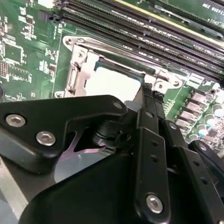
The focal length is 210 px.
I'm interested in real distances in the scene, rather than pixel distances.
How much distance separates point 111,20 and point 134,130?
9.1cm

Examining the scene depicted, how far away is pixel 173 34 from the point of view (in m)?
0.15

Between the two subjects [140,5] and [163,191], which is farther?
[140,5]

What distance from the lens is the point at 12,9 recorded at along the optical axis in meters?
0.17

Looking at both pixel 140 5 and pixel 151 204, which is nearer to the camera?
pixel 151 204

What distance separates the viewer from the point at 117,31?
0.521 ft

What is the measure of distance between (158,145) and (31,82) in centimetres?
15.6

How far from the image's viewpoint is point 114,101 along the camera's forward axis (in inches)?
4.52

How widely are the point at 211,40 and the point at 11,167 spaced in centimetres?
14.5

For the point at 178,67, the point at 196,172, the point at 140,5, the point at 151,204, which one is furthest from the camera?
the point at 178,67

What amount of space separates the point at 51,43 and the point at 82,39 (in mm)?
28

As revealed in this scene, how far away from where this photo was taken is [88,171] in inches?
2.89

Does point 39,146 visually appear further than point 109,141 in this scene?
No

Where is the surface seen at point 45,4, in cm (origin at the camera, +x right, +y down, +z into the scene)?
(-4.3, -7.0, 14.1)

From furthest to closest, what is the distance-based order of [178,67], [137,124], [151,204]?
[178,67] > [137,124] > [151,204]

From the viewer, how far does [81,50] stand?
0.17 meters

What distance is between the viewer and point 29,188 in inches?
2.68

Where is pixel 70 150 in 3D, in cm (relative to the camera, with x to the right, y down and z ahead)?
(-1.8, 1.7, 9.7)

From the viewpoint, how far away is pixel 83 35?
0.548 feet

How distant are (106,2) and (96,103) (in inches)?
3.24

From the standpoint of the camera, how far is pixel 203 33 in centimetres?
14.7

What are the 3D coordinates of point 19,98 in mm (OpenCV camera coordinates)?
(-92, -13, 222)
